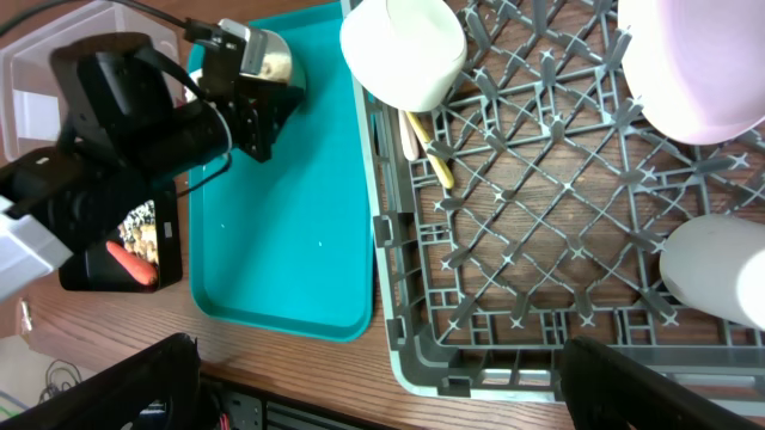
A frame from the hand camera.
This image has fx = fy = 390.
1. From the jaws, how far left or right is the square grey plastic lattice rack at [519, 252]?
Looks like 14.0 cm to the right.
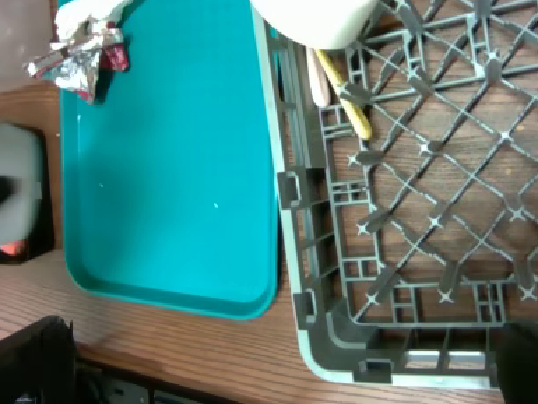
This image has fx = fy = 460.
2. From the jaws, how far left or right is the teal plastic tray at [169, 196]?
Looks like 13.5 cm to the left.
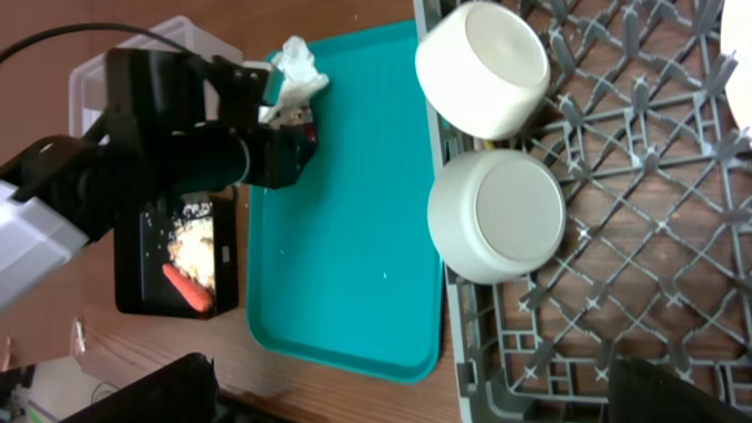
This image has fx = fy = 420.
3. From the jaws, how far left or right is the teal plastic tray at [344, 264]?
Looks like 8.7 cm to the left.
